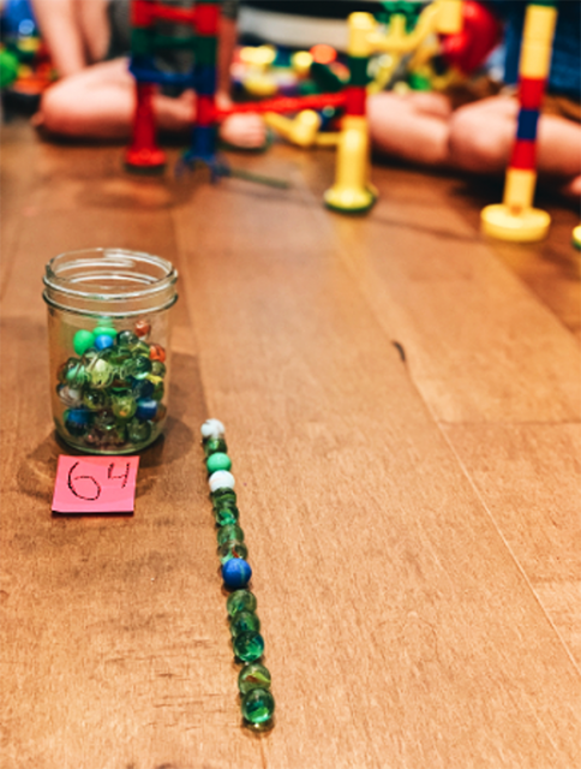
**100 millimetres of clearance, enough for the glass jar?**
Yes

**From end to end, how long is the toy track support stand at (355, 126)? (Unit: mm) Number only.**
180

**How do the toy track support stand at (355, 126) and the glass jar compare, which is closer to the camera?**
glass jar

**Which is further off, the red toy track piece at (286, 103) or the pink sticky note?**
red toy track piece

